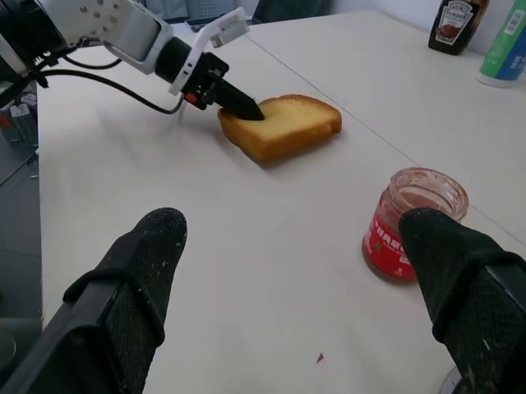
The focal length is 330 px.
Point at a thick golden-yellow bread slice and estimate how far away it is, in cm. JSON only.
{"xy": [300, 122], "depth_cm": 39.6}
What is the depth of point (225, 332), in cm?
23.1
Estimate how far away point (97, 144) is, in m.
0.386
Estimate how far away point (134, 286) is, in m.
0.066
